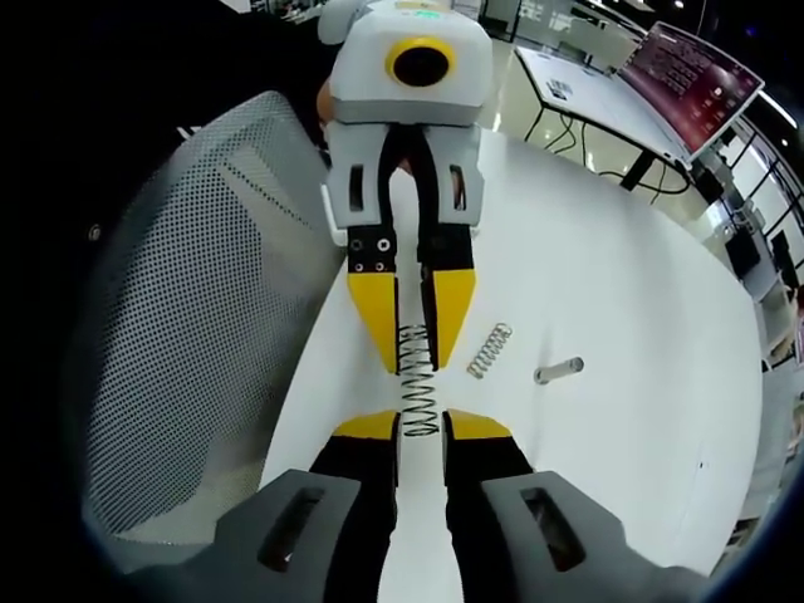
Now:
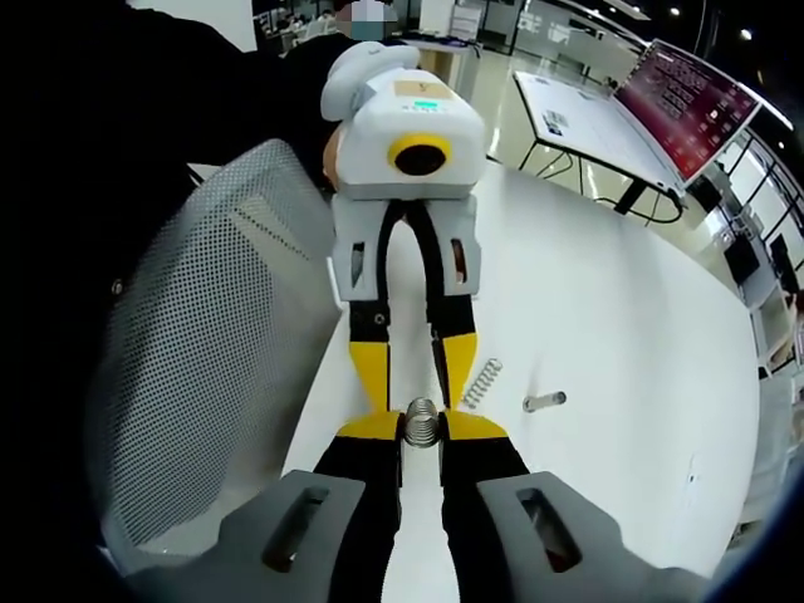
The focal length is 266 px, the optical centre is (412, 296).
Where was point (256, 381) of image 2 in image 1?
[243, 348]
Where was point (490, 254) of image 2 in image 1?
[495, 217]
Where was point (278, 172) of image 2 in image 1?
[272, 123]
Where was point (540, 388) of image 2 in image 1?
[554, 356]
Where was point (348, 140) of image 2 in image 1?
[346, 58]
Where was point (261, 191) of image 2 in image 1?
[254, 143]
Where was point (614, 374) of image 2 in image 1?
[627, 348]
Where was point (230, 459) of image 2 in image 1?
[213, 435]
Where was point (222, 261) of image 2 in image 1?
[209, 214]
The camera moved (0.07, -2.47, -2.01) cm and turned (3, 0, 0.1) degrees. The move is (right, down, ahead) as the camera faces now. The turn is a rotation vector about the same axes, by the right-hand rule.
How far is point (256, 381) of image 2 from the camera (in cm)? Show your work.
Match in image 1: (243, 348)
Lens distortion: too large to triangulate
Depth by eye ~ 21.4 cm
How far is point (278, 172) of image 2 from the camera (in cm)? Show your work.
Match in image 1: (272, 123)
Lens distortion: too large to triangulate
Depth by eye ~ 18.3 cm
